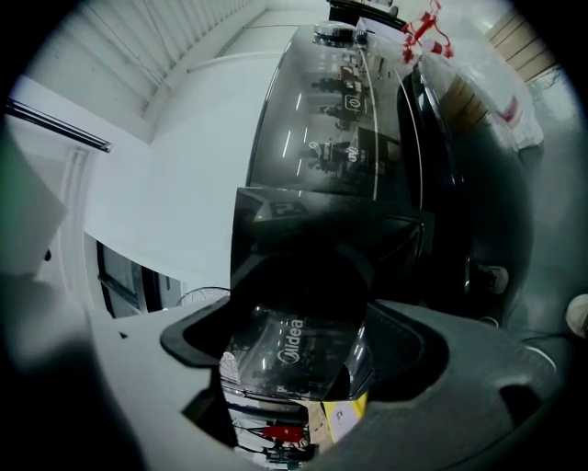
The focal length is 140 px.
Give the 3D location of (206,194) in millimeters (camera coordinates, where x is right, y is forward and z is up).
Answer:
(-630, 873, 272)

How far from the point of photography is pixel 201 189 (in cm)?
87.0

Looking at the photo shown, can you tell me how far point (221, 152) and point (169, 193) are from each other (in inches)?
21.06

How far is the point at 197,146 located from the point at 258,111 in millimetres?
552

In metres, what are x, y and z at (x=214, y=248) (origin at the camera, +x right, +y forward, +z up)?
(-0.561, 0.888, -0.112)

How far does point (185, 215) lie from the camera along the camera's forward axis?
34.23 inches

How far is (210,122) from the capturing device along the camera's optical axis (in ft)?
2.807

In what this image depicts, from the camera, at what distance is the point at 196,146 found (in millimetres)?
855

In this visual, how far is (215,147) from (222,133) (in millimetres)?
128

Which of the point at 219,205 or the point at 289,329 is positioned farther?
the point at 219,205

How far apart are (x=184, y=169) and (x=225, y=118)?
52.8cm

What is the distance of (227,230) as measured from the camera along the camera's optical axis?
88.9 centimetres

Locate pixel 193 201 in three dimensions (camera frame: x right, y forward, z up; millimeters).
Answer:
(-740, 869, 232)

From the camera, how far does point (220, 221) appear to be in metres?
0.885

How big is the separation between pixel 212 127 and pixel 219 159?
331mm

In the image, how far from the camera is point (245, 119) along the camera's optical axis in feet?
2.856

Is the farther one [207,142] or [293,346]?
[207,142]

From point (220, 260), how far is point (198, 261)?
184mm

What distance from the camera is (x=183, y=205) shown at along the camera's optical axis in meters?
0.866

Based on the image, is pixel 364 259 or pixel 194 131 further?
pixel 194 131

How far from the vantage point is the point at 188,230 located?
2.870 feet
